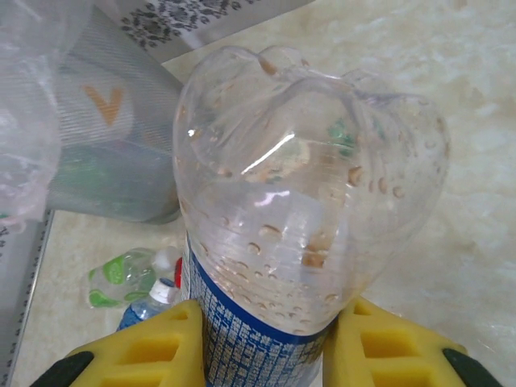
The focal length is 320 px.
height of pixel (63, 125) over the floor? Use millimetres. Its height is 211 millimetres.
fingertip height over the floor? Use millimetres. I'd estimate 242 millimetres.
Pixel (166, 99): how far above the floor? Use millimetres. It's 110 millimetres up.
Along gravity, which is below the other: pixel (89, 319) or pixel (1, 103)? Pixel (89, 319) is lower.
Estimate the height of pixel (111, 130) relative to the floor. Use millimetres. Its height is 165 millimetres.
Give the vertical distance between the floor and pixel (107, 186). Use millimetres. It's 132 millimetres up.
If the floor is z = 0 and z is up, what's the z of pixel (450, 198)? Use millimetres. Its height is 0 millimetres.
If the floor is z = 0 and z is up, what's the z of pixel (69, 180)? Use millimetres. Its height is 176 millimetres.
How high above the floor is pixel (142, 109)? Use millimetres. Its height is 140 millimetres.
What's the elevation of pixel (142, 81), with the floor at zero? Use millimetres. Its height is 148 millimetres.
